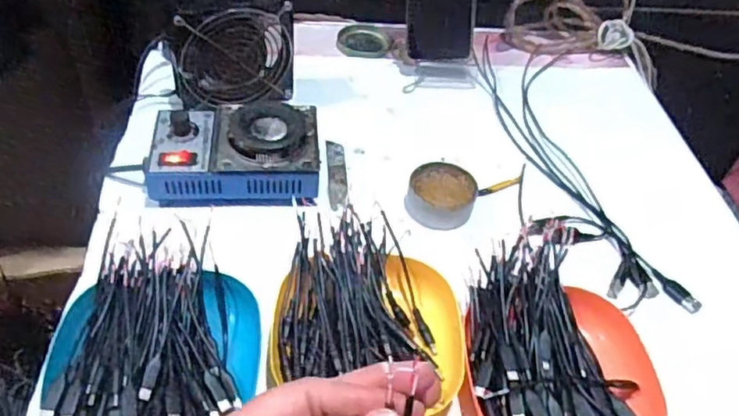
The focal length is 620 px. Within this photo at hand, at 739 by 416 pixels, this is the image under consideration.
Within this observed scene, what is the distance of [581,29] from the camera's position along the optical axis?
793 millimetres

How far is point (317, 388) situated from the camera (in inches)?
9.48

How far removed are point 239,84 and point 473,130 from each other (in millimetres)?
251

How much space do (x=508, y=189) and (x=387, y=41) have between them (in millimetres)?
270

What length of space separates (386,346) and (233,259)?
134mm

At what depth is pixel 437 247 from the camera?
506 millimetres

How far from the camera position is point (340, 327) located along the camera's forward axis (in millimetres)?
456

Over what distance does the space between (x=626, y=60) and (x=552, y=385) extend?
51.1 cm

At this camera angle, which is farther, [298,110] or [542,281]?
[298,110]

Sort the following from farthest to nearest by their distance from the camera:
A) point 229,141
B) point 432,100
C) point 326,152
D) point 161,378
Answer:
point 432,100, point 326,152, point 229,141, point 161,378

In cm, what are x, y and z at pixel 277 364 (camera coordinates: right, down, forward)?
(-6.6, 11.1, 44.6)

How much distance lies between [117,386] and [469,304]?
0.824ft

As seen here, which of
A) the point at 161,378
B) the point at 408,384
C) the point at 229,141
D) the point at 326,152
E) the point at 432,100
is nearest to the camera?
the point at 408,384

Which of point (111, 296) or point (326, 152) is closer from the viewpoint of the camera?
point (111, 296)

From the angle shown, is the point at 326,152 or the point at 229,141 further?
the point at 326,152

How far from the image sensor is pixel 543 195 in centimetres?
60.6

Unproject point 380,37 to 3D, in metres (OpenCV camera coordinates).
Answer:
(0.014, -0.211, 0.772)

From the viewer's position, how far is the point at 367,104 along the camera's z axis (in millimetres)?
689

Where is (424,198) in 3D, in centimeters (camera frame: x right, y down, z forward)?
(5.0, -0.9, 56.3)

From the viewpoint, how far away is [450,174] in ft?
1.916

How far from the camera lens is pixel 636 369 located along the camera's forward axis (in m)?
0.458

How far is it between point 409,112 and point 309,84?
0.382ft

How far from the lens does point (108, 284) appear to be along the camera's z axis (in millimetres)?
452
